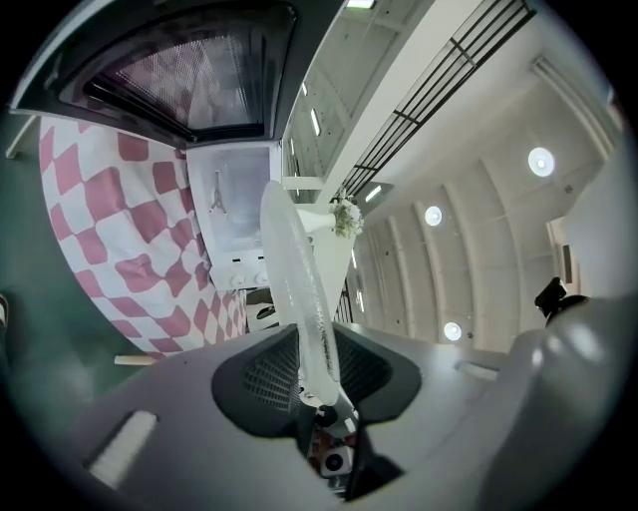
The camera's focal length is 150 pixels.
sensor-to-point at (420, 162) distance (metres):
2.86
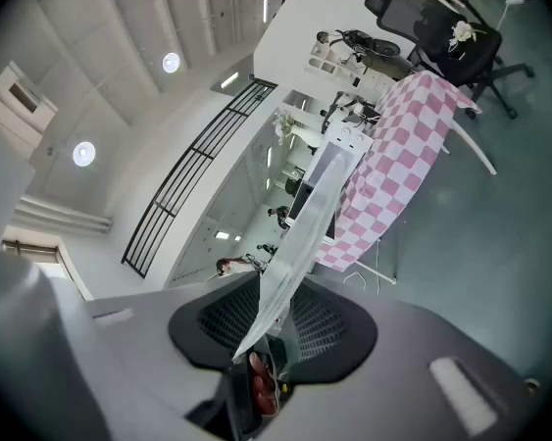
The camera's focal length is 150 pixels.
sensor-to-point at (375, 217) distance (metres):
0.65
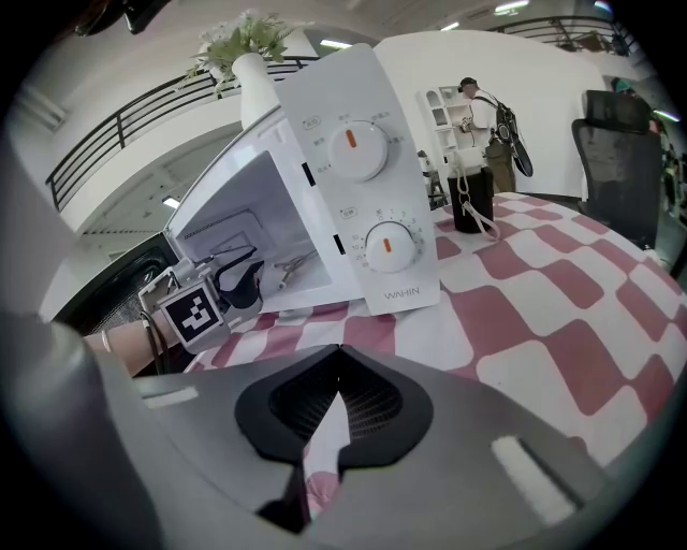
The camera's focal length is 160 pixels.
sensor-to-point at (280, 128) distance (metres):
0.12
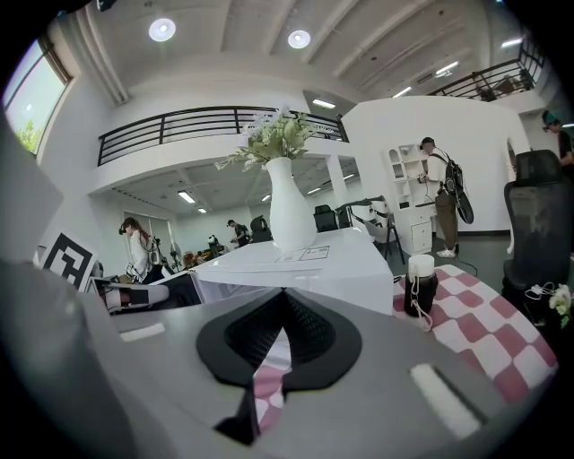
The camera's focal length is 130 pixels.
sensor-to-point at (348, 294) distance (metres):
0.13
